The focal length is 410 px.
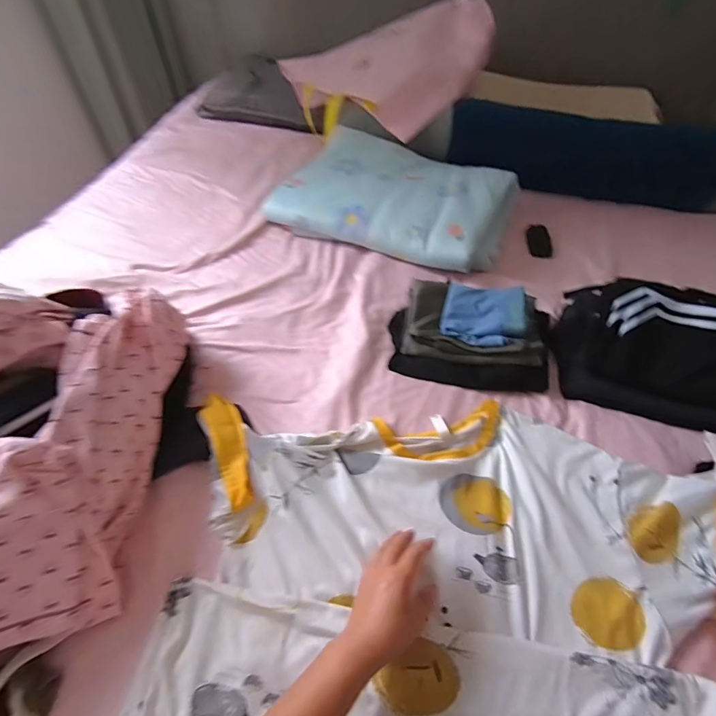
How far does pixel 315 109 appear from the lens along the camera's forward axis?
1238 millimetres

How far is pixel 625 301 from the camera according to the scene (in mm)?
680

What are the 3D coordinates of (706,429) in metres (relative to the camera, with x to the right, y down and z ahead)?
(0.545, 0.113, 0.604)

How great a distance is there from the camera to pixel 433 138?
3.756 feet

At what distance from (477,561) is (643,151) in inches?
44.10

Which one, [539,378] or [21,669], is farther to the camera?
[539,378]

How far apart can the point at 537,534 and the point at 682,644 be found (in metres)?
0.187

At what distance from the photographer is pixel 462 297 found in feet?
2.475

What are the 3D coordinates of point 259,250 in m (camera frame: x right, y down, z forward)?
(-0.218, -0.237, 0.963)

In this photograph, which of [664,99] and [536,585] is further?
[664,99]

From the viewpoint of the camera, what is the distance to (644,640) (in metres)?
0.425

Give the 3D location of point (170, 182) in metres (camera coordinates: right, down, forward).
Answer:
(-0.493, -0.457, 1.160)

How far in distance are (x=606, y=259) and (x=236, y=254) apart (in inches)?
32.88

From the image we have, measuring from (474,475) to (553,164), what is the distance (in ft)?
3.232

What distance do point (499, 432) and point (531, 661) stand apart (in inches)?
11.96

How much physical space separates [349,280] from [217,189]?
522 mm

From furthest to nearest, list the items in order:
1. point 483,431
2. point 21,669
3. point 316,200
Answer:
1. point 316,200
2. point 483,431
3. point 21,669

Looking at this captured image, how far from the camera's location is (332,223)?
96.5 centimetres

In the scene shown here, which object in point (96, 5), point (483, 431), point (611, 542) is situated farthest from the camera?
point (96, 5)

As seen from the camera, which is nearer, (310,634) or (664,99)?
(310,634)

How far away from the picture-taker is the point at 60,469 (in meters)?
0.451

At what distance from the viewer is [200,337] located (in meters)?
0.763

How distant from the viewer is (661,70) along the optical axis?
4.820 ft
